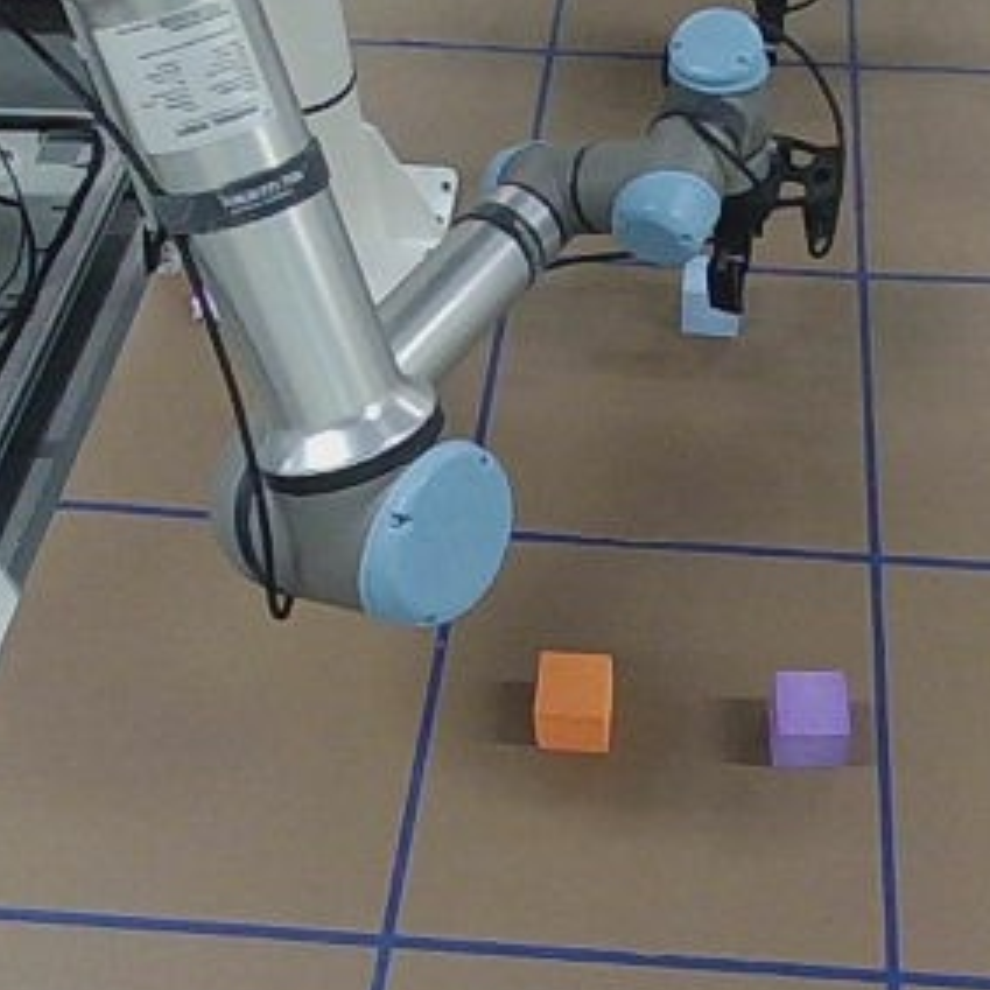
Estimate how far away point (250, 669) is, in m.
1.160
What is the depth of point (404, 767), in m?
1.105
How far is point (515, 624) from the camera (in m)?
1.190
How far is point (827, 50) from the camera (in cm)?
171.1
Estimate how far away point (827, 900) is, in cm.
103.9
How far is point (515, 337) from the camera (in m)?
1.406
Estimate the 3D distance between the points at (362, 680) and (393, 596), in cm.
41.6
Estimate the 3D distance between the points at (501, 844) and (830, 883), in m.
0.270
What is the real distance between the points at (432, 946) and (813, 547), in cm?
51.1
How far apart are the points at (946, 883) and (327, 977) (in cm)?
49.7
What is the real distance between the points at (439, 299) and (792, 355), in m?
0.520
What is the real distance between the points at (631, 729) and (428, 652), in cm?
20.1
